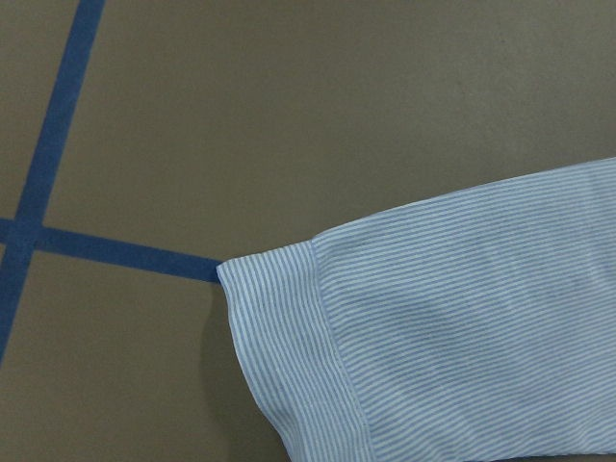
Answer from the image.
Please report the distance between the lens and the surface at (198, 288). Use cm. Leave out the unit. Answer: 19
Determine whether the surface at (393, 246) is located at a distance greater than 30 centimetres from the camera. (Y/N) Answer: N
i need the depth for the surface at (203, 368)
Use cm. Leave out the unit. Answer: 19
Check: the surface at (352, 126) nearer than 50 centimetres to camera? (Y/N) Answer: Y
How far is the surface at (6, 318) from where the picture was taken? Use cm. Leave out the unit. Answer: 17
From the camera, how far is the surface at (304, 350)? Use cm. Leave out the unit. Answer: 19
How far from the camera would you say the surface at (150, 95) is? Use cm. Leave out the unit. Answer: 19
